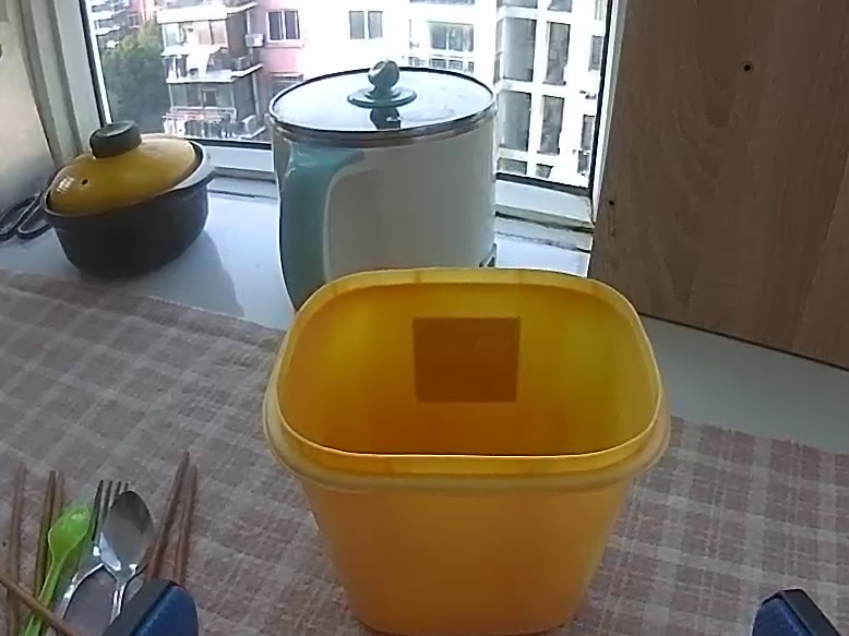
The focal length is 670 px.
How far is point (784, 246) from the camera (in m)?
0.450
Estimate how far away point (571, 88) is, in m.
0.567
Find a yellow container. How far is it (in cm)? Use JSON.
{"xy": [465, 494], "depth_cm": 21.5}
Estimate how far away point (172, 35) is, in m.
0.644
